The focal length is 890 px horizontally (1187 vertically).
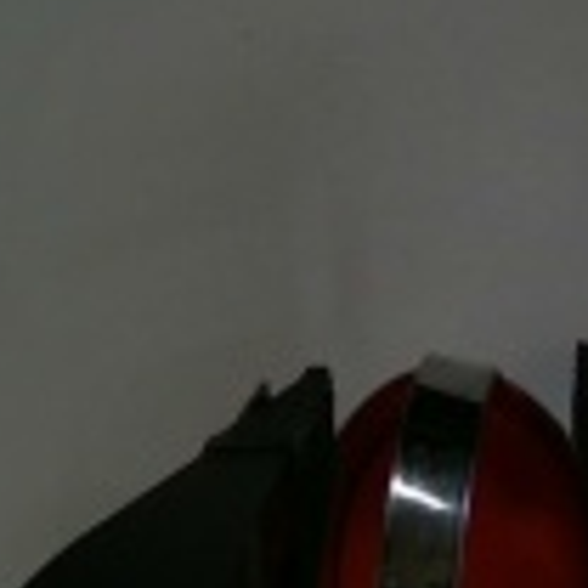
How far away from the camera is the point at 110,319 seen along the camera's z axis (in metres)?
0.220

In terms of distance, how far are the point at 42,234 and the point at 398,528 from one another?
5.32 inches

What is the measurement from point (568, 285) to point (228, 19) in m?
0.100

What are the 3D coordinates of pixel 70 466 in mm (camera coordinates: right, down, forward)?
(-52, 30, 215)

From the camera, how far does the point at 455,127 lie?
207 mm

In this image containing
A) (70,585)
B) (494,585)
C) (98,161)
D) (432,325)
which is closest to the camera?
(70,585)

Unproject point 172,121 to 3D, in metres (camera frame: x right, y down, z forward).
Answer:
(-0.030, -0.032, 0.227)

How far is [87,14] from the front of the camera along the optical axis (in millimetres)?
241

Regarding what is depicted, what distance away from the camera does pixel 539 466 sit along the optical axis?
156mm

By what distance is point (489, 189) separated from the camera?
201 millimetres

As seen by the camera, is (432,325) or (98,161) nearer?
(432,325)

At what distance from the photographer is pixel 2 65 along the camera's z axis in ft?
0.804

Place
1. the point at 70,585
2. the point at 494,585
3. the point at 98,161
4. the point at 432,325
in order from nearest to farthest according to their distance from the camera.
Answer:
the point at 70,585
the point at 494,585
the point at 432,325
the point at 98,161

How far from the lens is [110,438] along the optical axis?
21.4 cm

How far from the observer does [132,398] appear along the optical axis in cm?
21.4

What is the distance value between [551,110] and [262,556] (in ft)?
0.432

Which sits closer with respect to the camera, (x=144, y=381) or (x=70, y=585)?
(x=70, y=585)

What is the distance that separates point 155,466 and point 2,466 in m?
0.039

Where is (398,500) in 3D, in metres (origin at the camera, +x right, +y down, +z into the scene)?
(0.015, 0.022, 0.127)

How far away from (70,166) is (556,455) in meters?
0.137

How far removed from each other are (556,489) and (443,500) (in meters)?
0.039

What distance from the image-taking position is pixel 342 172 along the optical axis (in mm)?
212

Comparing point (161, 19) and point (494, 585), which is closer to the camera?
point (494, 585)
